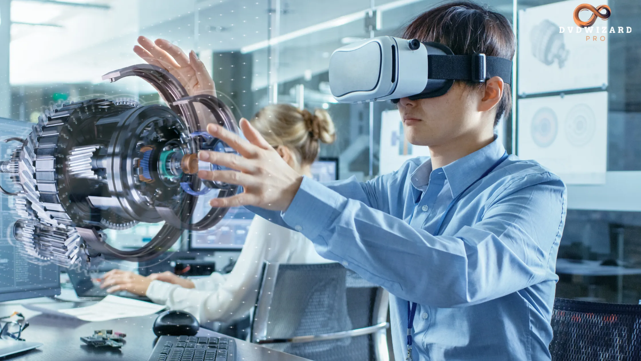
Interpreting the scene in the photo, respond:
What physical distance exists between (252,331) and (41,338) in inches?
19.6

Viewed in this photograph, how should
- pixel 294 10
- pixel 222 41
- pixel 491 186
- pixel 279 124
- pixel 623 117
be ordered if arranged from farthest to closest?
pixel 294 10
pixel 623 117
pixel 279 124
pixel 222 41
pixel 491 186

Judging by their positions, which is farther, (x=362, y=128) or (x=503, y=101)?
(x=362, y=128)

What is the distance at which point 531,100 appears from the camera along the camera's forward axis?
2.18 m

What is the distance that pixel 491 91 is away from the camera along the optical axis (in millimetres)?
779

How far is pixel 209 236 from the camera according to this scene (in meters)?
0.90

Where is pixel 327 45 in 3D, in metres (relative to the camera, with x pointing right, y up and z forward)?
(0.05, 0.88, 3.36)

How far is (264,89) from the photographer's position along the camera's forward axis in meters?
1.03

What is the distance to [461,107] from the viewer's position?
0.77 m

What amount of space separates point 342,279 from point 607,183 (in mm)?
1273

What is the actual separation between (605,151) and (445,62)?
5.22 feet

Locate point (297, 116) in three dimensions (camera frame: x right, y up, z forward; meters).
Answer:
(-0.06, 0.18, 1.45)

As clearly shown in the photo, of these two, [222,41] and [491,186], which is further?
[222,41]

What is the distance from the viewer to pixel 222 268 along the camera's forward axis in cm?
102

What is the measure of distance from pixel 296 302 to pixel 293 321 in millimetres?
51

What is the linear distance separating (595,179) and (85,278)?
1.86 meters

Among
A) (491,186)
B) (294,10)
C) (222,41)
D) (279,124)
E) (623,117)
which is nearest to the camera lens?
(491,186)

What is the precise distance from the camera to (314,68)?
133 inches

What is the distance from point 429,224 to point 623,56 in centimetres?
160

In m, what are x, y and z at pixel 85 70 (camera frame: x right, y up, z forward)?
(-0.39, 0.18, 0.86)

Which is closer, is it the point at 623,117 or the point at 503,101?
the point at 503,101

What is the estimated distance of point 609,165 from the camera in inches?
78.3

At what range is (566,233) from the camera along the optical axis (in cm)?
212
